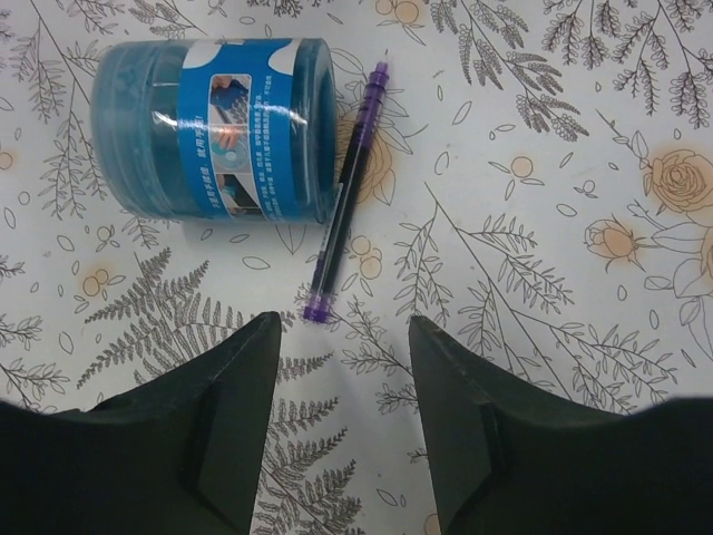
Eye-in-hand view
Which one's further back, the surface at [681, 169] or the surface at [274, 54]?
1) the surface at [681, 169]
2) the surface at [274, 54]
1
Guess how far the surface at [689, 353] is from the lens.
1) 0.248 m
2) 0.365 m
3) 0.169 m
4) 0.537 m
3
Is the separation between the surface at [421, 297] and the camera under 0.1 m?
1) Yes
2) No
2
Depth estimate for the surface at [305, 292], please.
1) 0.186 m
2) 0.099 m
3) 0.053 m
1
